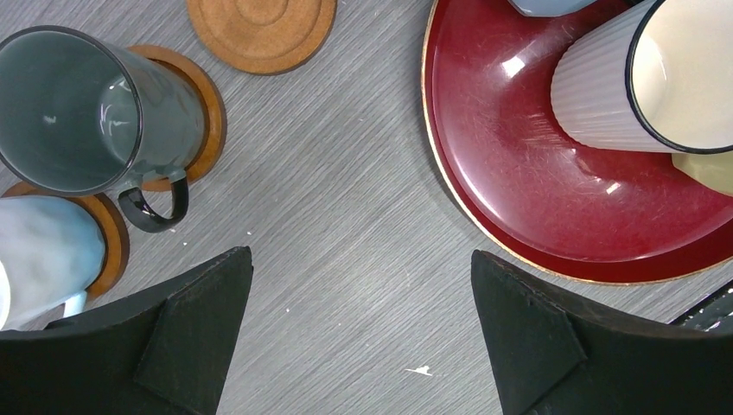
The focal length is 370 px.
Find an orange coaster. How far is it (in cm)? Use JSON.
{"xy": [263, 35], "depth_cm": 27.2}
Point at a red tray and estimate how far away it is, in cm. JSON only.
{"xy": [596, 213], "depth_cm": 29.0}
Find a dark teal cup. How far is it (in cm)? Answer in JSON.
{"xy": [103, 123], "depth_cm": 27.7}
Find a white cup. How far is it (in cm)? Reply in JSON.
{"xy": [634, 111], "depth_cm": 18.5}
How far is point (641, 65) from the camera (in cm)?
25.9
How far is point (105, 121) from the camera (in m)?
0.278
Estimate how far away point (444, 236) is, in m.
0.302
